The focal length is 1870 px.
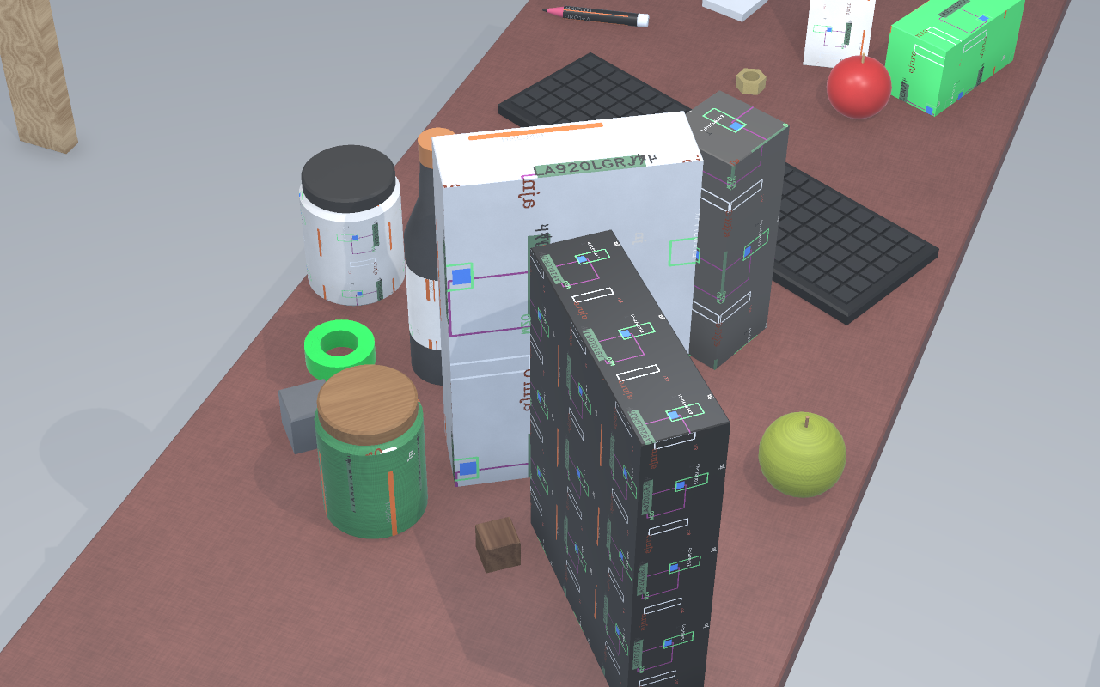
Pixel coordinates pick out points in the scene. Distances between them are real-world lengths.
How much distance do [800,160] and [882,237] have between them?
14.9cm

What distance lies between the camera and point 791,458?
4.678 feet

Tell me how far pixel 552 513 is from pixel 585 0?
78.8 cm

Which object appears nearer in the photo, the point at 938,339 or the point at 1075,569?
the point at 1075,569

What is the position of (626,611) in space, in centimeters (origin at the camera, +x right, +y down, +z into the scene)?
(5.0, 17.7, 124.1)

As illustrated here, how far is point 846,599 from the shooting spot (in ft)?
7.346

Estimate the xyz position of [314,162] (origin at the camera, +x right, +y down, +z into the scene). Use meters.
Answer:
(-0.199, -0.153, 1.583)

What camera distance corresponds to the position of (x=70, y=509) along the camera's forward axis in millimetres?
2337

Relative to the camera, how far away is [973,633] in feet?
7.228

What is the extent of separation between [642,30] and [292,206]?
97.1cm

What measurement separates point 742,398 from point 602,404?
0.388 metres

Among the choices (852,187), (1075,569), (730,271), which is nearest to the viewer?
(730,271)

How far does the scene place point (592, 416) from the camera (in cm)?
120.8

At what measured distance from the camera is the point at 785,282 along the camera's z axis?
164.2 cm

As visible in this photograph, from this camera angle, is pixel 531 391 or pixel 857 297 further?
pixel 857 297

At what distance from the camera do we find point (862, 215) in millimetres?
1698

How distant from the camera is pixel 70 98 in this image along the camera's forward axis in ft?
9.781
